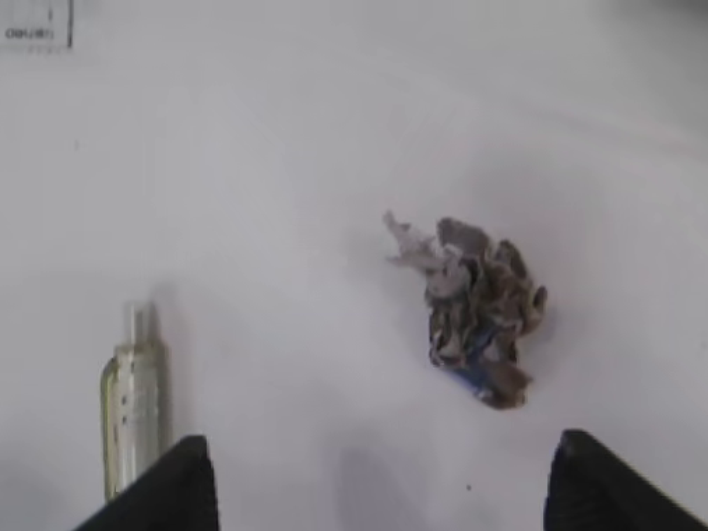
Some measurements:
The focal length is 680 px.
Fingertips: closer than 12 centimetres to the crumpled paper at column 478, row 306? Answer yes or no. yes
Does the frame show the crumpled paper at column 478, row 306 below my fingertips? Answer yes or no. no
